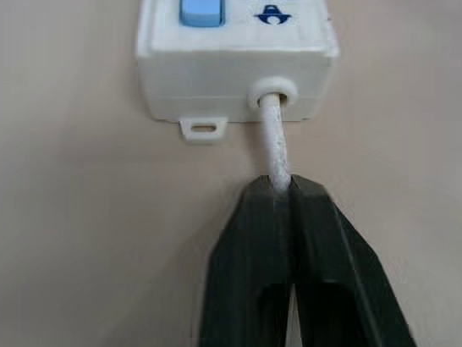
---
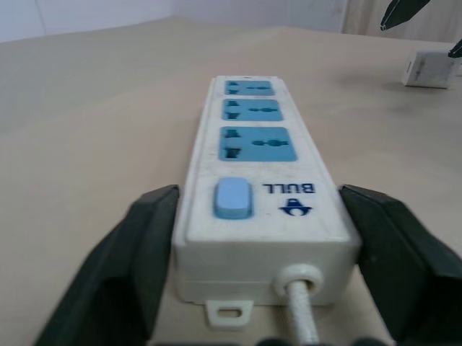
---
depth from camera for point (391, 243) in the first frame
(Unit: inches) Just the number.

4

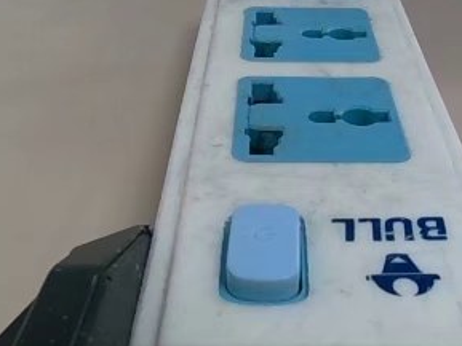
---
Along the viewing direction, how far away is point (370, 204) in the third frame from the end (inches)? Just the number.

4

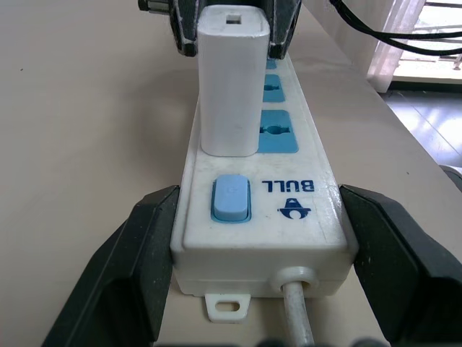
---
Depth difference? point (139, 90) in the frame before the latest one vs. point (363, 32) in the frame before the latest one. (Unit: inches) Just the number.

1

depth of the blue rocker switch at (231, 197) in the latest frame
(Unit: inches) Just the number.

4

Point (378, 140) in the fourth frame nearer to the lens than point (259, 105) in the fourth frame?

No

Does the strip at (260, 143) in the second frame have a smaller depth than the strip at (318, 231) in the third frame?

No

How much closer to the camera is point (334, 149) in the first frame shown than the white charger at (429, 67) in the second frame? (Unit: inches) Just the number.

7

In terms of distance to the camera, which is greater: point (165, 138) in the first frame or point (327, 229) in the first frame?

point (165, 138) in the first frame

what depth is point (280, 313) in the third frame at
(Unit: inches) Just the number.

3

